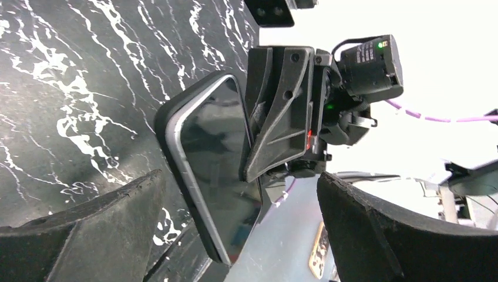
how far do I still have to push forward to be even with the phone @ <211, 170>
Measure in inches. Answer in a sentence. -> I'd say 0.5 inches.
Is the phone @ <211, 170> within 0.4 inches of the gripper's line of approach? -> No.
